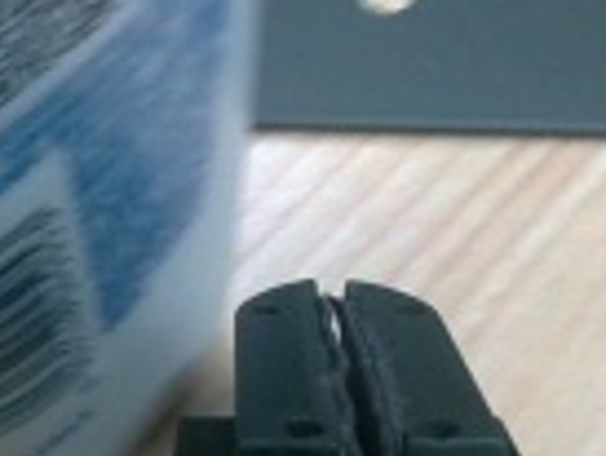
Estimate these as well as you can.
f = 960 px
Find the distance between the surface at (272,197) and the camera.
The camera is separated from the surface at (272,197) by 13.2 cm.
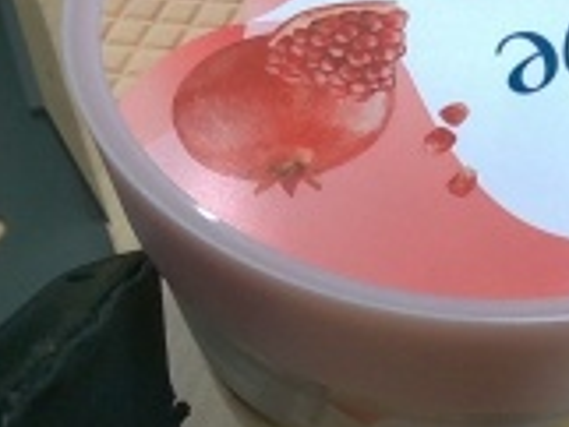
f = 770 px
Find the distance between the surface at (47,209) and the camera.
The camera is separated from the surface at (47,209) by 19.8 cm.
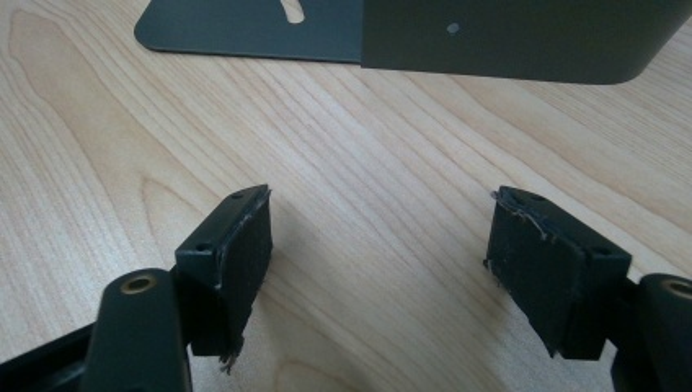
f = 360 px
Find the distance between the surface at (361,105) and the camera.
The camera is separated from the surface at (361,105) by 13.5 cm.
